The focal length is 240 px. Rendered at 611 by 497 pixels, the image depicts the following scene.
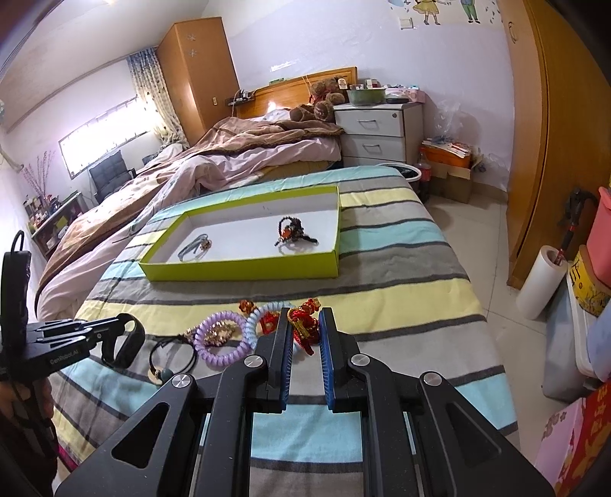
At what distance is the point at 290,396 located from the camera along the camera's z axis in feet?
0.487

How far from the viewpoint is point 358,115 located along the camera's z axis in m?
1.039

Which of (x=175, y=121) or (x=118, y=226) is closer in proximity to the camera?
(x=118, y=226)

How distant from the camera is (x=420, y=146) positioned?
3.829 ft

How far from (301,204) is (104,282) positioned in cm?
39.4

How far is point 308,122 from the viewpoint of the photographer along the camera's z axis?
1204 millimetres

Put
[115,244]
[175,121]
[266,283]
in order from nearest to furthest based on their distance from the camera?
1. [266,283]
2. [115,244]
3. [175,121]

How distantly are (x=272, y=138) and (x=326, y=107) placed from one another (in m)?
0.347

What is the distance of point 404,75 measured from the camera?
1068 millimetres

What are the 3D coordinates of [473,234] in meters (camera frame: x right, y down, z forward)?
(0.847, -0.109, 0.946)

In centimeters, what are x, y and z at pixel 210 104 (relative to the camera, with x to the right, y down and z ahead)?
(-96.3, -157.8, 192.9)

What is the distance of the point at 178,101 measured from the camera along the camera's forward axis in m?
1.995

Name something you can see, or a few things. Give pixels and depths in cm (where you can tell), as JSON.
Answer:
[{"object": "blue coil tie", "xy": [252, 325]}, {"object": "red knotted ornament", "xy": [304, 325], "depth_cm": 12.3}, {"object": "white nightstand", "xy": [378, 130], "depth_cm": 103.0}, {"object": "teal bead", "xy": [166, 374]}, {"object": "purple coil tie", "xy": [220, 340]}]

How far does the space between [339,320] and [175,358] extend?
0.163 m

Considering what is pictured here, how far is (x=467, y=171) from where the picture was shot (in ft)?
3.321

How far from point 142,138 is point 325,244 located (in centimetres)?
307.1

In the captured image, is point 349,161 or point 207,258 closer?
point 207,258

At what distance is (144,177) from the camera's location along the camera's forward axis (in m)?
1.466
